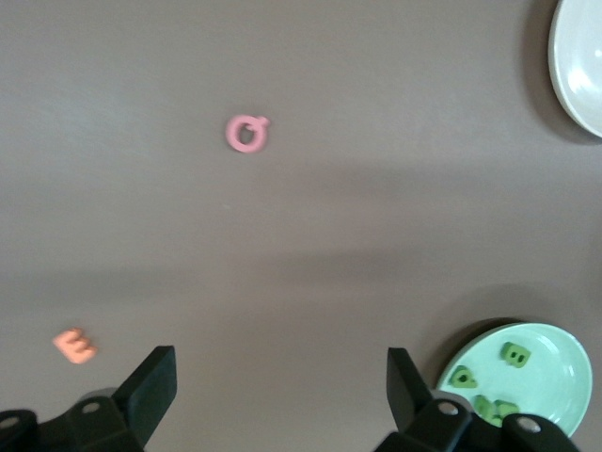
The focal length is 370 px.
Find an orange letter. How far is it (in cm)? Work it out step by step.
Position in the image: (75, 346)
Endpoints: (63, 331), (88, 361)
Apparent span = √((88 - 63)² + (361 - 331)²) = 39 px
Physical span ≈ 3.7 cm
Distance from the camera = focal length × physical span / apparent span = 370 × 3.7 / 39 = 35.1 cm
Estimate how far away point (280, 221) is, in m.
0.36
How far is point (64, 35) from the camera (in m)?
0.30
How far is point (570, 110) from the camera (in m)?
0.35
